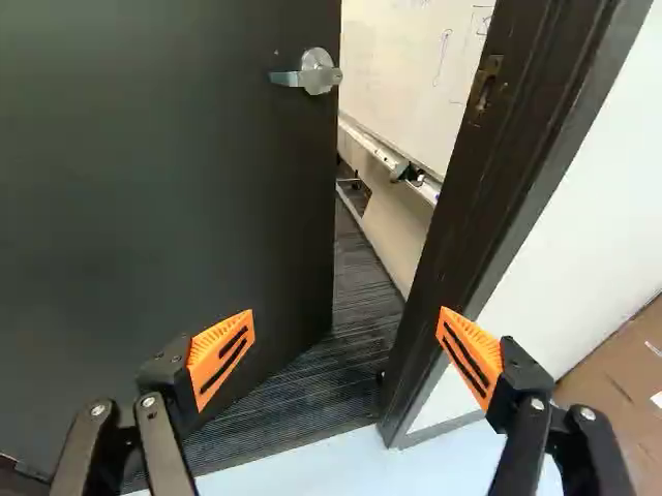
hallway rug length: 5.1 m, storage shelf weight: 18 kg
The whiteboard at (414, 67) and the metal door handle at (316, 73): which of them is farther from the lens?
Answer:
the whiteboard
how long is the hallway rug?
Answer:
5.1 m
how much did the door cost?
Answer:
can't tell from the photo
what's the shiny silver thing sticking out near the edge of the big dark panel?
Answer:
it's a metal door handle.
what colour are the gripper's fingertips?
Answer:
bright orange
